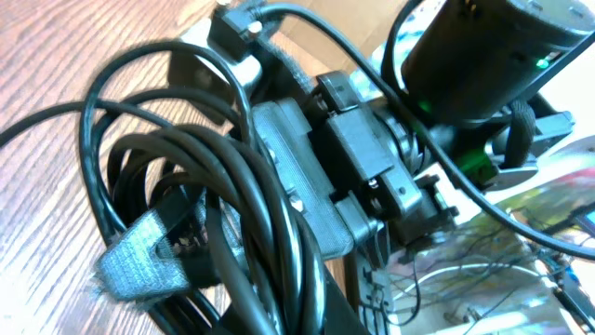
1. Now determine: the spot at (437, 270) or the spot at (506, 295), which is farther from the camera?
spot at (437, 270)
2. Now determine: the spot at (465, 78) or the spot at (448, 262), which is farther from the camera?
spot at (448, 262)
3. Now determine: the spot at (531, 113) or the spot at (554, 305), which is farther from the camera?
spot at (554, 305)
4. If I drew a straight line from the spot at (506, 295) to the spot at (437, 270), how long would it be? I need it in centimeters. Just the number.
28.2
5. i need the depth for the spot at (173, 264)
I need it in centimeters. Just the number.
9.9
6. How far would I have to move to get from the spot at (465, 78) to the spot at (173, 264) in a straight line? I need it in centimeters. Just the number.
14.2
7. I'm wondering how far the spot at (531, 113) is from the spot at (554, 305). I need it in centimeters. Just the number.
125.2
